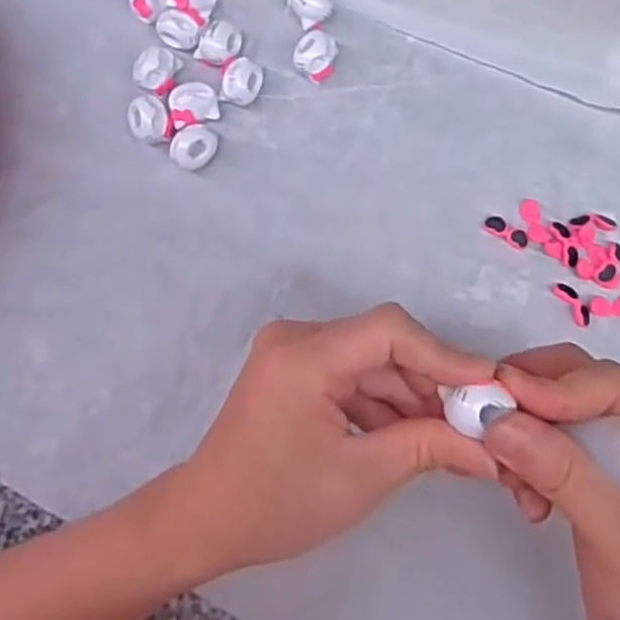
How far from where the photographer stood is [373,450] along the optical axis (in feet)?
0.884

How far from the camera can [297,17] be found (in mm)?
396

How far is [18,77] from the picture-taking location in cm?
40.2

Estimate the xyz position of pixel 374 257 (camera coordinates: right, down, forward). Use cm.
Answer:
(3.3, -2.9, 38.2)

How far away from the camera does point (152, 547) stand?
29.4 centimetres

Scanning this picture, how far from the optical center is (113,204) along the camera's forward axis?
38.6 cm

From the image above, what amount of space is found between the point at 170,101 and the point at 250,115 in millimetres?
44

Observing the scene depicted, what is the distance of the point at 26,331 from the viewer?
0.386m

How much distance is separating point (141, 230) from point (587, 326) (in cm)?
23.0

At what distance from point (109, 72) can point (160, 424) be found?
189 mm

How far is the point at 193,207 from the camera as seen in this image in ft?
1.262

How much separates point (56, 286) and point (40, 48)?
139 mm

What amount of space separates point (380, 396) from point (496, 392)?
0.046 m

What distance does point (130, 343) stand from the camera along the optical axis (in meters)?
0.382

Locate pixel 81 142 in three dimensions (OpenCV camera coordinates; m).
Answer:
(-0.125, -0.092, 0.393)

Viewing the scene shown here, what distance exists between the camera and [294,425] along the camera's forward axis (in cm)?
26.2

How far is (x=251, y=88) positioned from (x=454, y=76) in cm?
11.3

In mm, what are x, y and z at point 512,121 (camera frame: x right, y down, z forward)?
(109, -103, 390)
